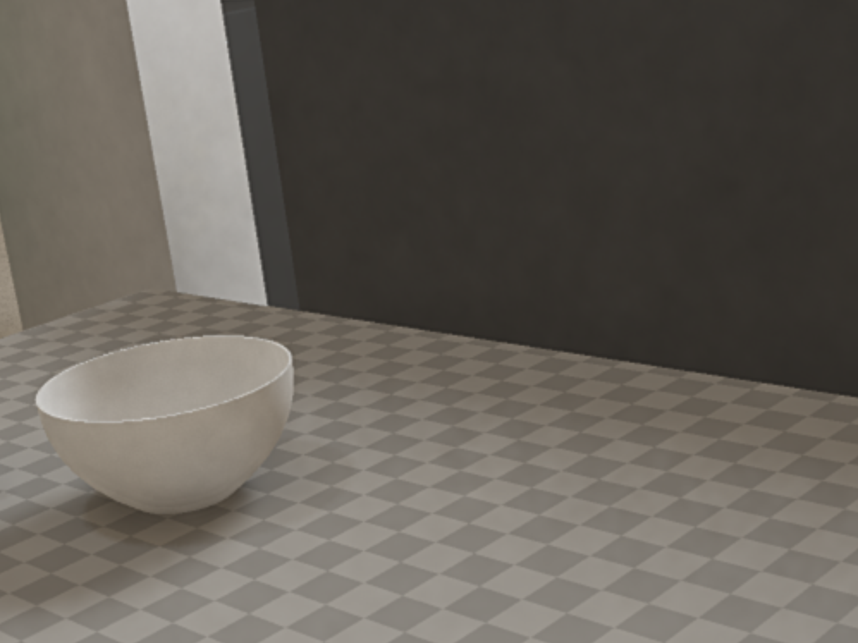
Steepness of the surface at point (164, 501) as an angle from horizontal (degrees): 44
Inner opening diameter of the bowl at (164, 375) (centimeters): 12.4
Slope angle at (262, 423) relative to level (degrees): 75
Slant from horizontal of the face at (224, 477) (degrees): 51
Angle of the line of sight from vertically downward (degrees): 74
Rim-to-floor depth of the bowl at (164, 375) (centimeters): 5.9
